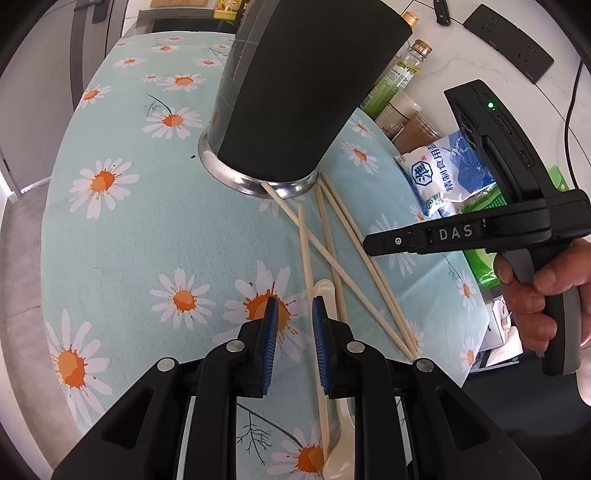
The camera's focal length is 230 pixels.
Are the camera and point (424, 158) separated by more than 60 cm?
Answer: no
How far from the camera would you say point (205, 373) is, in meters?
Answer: 0.062 m
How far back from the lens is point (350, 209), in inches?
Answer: 8.5 in
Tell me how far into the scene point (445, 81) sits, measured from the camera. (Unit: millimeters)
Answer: 267 mm
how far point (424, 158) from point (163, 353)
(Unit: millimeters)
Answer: 375 mm
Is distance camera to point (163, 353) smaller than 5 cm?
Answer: no
